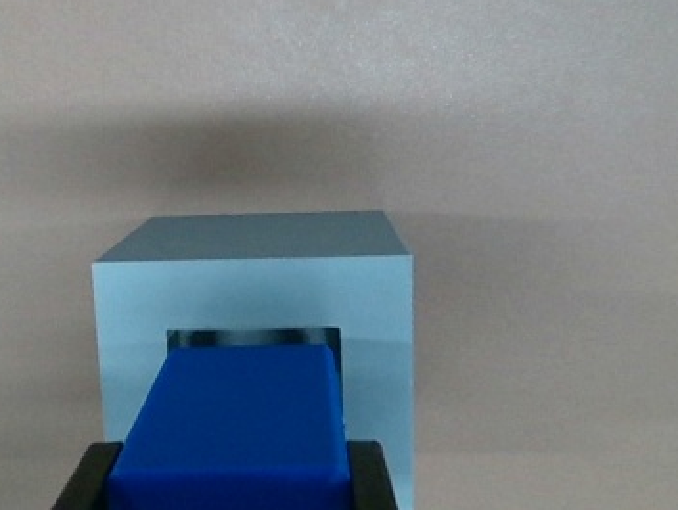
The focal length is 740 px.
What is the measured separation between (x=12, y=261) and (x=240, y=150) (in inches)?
3.95

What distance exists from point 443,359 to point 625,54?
0.440ft

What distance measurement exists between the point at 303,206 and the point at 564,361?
0.120m

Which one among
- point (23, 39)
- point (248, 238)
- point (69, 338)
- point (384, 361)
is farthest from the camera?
point (69, 338)

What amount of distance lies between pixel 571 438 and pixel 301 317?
15.4 cm

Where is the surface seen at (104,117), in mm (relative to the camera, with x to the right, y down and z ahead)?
(-89, -52, 271)

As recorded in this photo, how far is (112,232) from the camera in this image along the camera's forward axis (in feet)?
0.923

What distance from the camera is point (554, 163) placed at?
0.929 ft

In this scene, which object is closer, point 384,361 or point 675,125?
point 384,361

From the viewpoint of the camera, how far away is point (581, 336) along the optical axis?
299 millimetres

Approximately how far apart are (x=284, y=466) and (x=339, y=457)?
11 millimetres

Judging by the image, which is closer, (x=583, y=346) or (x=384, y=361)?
(x=384, y=361)

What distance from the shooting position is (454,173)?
28.2 cm

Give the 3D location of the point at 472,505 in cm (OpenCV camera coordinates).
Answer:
(5.4, 10.2, 31.2)

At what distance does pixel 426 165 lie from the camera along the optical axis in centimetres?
28.1

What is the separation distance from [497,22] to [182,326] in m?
0.160

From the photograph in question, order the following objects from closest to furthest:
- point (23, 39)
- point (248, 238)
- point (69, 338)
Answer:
point (248, 238) → point (23, 39) → point (69, 338)

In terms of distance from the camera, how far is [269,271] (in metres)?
0.206

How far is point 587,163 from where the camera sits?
28.4 centimetres

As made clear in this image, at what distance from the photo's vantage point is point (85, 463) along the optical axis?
0.452 ft

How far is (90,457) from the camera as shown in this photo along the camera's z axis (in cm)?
14.0

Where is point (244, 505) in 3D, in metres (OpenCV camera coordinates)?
(-0.018, 0.047, 0.141)
